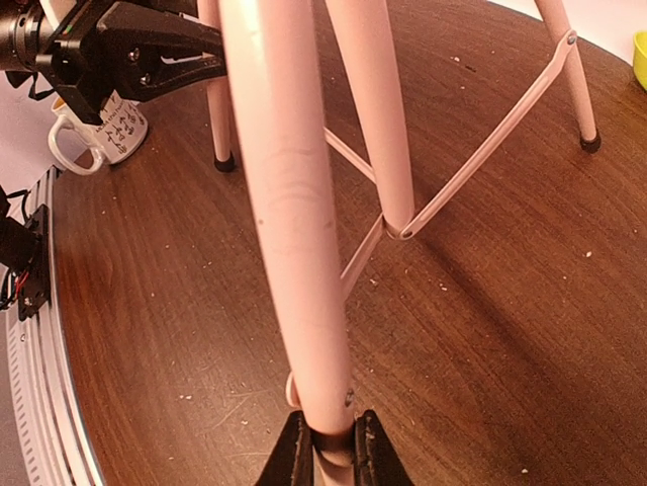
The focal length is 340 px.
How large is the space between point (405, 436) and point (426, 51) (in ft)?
1.251

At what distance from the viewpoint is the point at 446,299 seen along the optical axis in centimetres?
21.3

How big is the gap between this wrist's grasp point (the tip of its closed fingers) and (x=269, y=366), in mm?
140

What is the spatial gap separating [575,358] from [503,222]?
109mm

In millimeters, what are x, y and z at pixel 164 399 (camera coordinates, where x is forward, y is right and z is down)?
(227, -128, 123)

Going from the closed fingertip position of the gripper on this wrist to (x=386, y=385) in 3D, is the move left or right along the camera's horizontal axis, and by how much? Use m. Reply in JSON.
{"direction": "right", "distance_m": 0.034}

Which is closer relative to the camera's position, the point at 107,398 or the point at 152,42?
the point at 152,42

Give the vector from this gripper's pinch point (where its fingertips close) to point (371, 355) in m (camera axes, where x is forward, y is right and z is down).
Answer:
(0.116, 0.025, 0.018)

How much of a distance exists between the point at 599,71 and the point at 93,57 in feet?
1.518

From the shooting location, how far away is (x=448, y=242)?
23.1 cm

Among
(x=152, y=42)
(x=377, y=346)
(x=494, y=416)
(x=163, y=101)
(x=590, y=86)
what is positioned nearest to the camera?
(x=152, y=42)

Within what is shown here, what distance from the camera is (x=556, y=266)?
200 millimetres

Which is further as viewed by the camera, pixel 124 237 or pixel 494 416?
pixel 124 237

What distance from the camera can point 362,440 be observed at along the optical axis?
0.073 meters

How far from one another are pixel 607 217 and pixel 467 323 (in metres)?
0.144

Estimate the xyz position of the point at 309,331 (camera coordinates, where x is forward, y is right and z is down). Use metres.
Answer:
(0.064, -0.004, 0.017)

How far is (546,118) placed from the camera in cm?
26.0

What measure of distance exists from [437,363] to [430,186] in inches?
5.27

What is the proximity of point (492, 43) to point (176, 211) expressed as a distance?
15.92 inches

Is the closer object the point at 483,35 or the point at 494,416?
the point at 494,416

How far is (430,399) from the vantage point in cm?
18.6

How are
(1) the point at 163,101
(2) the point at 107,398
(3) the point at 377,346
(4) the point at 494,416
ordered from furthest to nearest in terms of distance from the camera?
1. (1) the point at 163,101
2. (2) the point at 107,398
3. (3) the point at 377,346
4. (4) the point at 494,416

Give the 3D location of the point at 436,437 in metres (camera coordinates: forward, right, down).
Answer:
(0.173, 0.063, 0.116)

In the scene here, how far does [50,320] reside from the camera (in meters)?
0.300

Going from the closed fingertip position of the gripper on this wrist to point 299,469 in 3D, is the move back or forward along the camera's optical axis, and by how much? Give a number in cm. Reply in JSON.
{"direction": "back", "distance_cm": 2.8}

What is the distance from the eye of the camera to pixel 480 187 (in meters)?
0.245

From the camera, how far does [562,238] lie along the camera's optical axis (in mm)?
208
